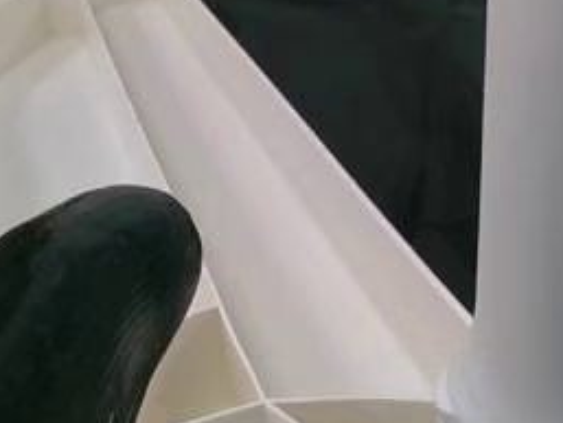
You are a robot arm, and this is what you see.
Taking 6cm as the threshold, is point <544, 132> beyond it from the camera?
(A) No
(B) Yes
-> B
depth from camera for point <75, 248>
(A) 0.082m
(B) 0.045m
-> A
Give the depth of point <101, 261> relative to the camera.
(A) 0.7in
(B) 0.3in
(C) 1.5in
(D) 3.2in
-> D
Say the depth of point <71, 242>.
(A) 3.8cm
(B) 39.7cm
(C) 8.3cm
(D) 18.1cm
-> C
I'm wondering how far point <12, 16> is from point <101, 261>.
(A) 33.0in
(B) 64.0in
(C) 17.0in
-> C
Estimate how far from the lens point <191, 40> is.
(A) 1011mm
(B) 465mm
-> B
